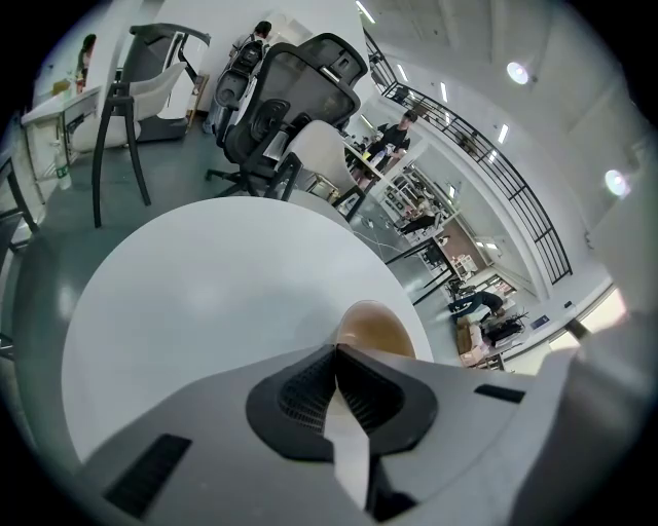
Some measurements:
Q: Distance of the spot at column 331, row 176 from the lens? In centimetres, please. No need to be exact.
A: 86 cm
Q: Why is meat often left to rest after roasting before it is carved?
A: Resting helps the meat keep more of its juices when it is cut.
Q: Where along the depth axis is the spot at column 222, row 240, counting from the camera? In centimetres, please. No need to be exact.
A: 14 cm
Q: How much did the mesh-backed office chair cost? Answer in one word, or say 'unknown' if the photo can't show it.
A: Unknown
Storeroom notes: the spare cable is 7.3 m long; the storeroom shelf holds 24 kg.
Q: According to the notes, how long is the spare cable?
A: The spare cable is 7.3 m long.
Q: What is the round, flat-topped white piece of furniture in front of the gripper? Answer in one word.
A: Table
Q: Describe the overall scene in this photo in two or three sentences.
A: A gripper is positioned over a round white table in a large, bright indoor space. Several chairs stand around on the grey floor, and some people are visible in the background. A dark railing runs along an upper level, with lights on the ceiling.
